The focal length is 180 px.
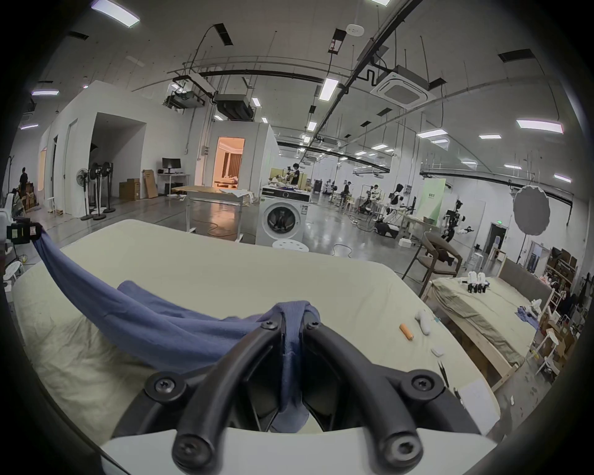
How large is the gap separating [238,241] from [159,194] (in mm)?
4796

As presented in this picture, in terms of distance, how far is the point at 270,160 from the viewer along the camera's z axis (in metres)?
7.452

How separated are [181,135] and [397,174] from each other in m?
8.545

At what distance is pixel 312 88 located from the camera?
579.7 cm

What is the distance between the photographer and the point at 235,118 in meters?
5.471

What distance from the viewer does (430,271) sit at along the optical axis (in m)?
1.582

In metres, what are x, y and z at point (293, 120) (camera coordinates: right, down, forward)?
(-0.202, -6.143, 7.852)

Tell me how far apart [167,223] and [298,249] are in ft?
8.543

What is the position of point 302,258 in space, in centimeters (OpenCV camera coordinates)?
(2.7, 11.6, 98.2)

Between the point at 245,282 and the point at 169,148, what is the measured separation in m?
6.686

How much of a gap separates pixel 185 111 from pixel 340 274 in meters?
7.713

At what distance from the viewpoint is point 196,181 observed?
5808 mm

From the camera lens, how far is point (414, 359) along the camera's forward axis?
0.385 m

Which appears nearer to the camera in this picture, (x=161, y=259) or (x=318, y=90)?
(x=161, y=259)

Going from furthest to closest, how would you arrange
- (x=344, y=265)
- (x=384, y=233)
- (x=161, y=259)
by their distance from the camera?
(x=384, y=233), (x=344, y=265), (x=161, y=259)

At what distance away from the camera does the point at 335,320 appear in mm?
542

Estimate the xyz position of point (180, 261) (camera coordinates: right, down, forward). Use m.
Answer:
(-0.533, 0.106, 0.688)

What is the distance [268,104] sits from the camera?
7.209m

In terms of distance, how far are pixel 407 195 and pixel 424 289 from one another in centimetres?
597.9

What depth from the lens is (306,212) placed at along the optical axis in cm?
214.9

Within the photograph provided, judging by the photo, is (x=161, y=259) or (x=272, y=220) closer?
(x=161, y=259)

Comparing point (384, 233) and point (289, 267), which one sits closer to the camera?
point (289, 267)

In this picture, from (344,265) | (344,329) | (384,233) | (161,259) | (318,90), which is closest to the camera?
(344,329)
